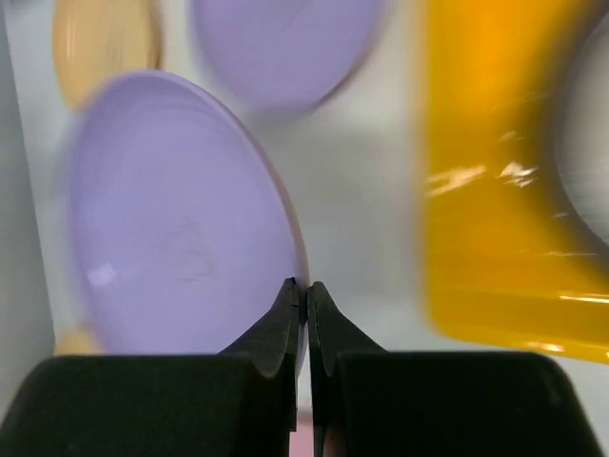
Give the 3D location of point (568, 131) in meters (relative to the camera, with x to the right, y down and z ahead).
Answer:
(0.161, -0.063, 0.231)

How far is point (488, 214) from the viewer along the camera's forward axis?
0.26 metres

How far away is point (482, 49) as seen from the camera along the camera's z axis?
25.2cm

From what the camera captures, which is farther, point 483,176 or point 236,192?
point 483,176

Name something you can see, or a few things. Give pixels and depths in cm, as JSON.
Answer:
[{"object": "plastic bin", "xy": [485, 190], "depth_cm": 26.3}, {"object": "lilac plate", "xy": [180, 219], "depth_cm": 19.3}]

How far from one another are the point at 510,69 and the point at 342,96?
12.8 centimetres

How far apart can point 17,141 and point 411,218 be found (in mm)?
690

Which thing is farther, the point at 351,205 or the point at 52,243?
the point at 52,243

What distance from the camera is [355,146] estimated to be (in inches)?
12.53

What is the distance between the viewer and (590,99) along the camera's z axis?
0.732 ft

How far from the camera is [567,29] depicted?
22.8cm

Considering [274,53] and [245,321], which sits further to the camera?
[274,53]

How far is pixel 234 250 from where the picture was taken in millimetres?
177

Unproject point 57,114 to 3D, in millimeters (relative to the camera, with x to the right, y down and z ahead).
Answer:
(-384, -179, 560)

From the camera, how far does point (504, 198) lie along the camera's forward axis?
0.849 feet

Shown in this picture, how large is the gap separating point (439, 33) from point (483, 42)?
0.03 m

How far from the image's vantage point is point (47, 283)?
661mm

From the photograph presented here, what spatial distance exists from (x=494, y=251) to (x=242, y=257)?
0.19 meters
